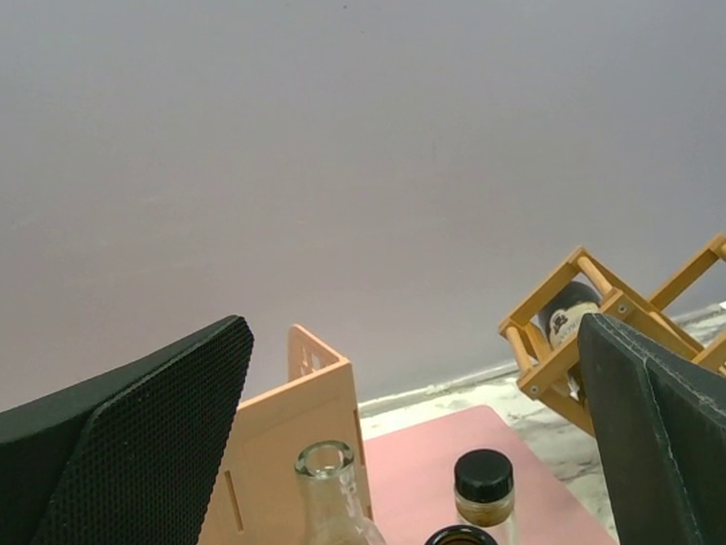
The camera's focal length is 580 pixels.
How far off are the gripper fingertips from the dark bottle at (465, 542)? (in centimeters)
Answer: 9.7
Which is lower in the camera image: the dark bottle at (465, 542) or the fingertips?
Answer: the dark bottle at (465, 542)
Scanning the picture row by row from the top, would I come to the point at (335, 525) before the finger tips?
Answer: no
